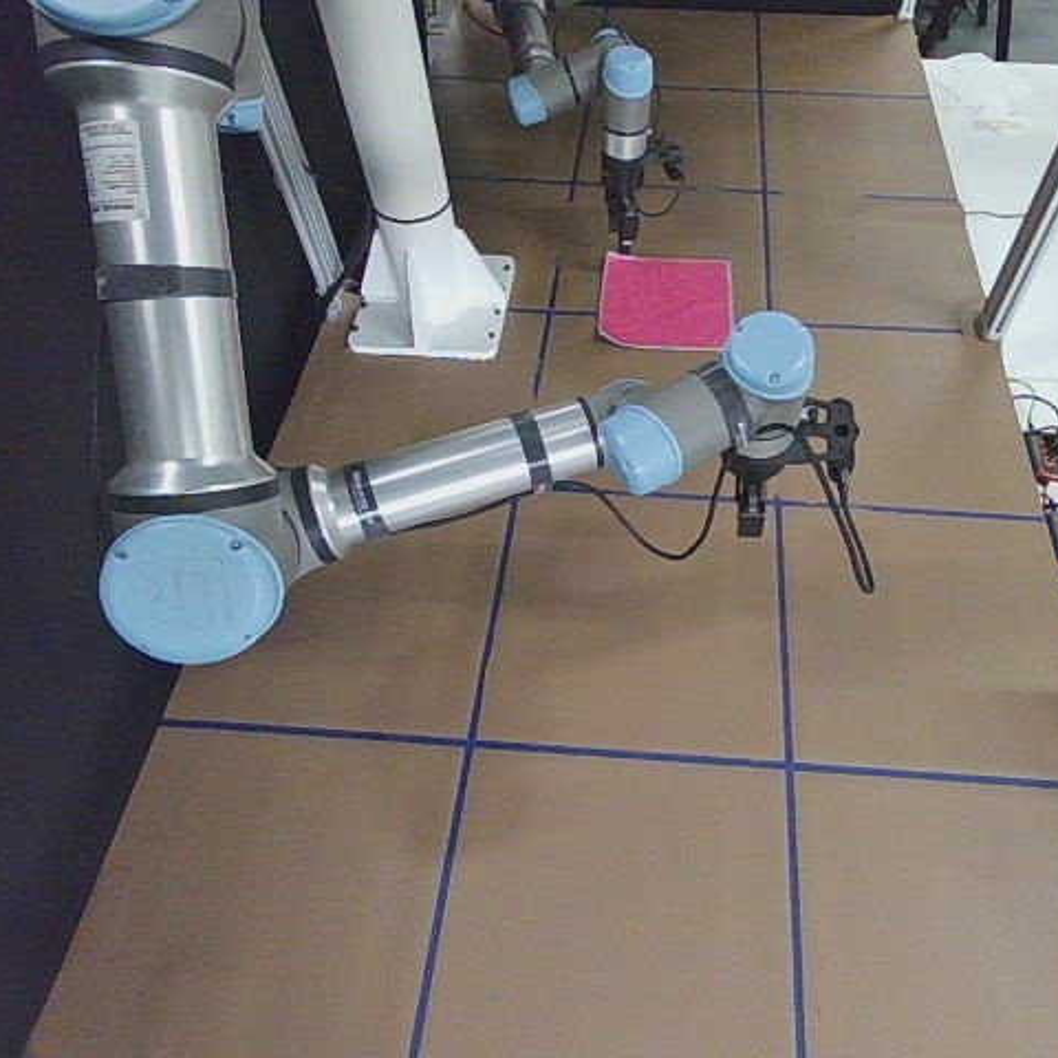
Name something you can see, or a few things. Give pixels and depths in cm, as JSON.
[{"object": "white pedestal column", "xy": [382, 76], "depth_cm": 108.6}]
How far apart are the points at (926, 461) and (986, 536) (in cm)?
15.5
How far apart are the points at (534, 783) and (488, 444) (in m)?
0.452
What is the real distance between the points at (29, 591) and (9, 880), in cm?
33.4
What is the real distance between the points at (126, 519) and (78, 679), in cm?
57.6
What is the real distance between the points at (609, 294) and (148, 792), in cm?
105.6
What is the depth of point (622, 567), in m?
1.167
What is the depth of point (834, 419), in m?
0.815
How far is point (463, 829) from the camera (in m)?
0.961
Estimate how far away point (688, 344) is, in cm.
142.4
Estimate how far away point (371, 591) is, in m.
1.146
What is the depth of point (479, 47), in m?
2.047
